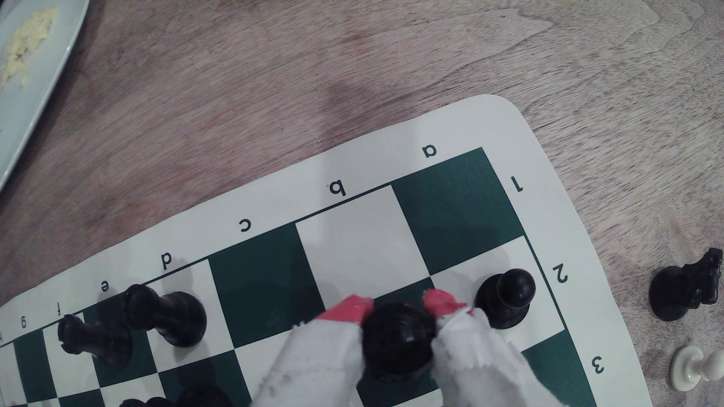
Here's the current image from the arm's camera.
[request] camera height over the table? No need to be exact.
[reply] about 157 millimeters
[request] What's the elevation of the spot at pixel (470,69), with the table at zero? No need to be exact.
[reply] about 0 millimeters
